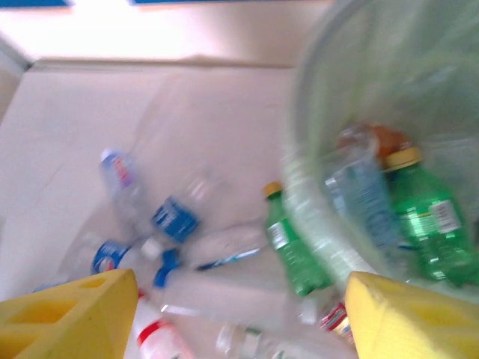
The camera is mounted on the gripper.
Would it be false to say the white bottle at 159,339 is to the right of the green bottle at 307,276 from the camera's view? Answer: yes
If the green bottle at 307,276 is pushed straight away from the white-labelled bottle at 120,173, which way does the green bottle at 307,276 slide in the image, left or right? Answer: right
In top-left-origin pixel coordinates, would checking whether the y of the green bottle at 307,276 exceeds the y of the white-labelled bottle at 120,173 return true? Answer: yes
